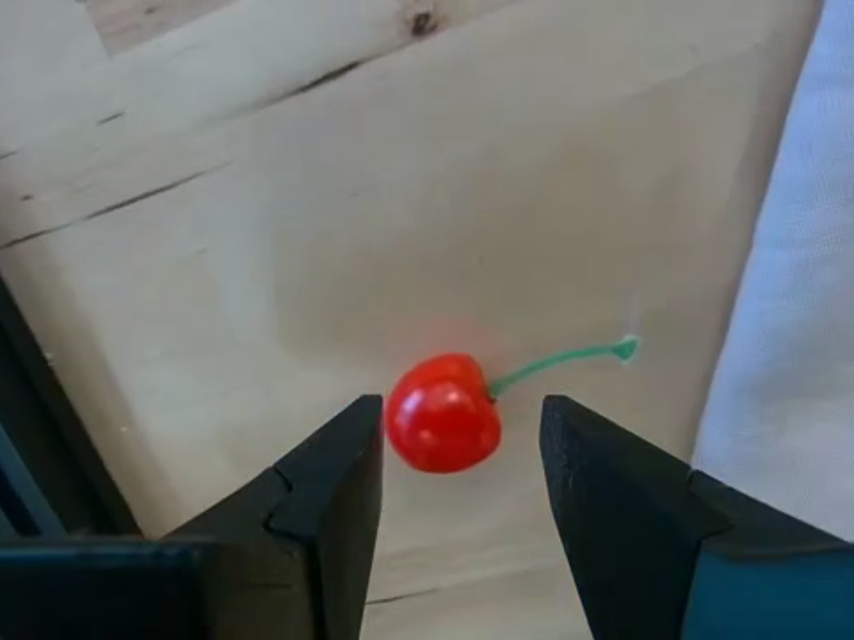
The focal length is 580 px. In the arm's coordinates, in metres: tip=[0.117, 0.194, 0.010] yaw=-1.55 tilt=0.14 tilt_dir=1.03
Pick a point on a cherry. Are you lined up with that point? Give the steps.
Cherry: at (443, 413)
Spot straight below the gripper: (476, 401)
Gap right in the image: about -0.006 m
Gap up in the image: about -0.002 m
Image right, in the arm's axes = (cos(yaw), sin(yaw)) = (cos(-1.55), sin(-1.55)) = (0.021, -1.000)
Image up, in the arm's axes = (-sin(yaw), cos(yaw)) = (1.000, 0.021)
Move = gap right * image right + gap up * image up = -0.006 * (0.021, -1.000) + (-0.002) * (1.000, 0.021) = (-0.002, 0.006) m
New position = tip + move = (0.117, 0.194) + (-0.002, 0.006) = (0.115, 0.200) m
Distance to move = sqrt((-0.002)^2 + 0.006^2) = 0.006 m
Lined up (within 0.02 m)? 0.006 < 0.02, so yes
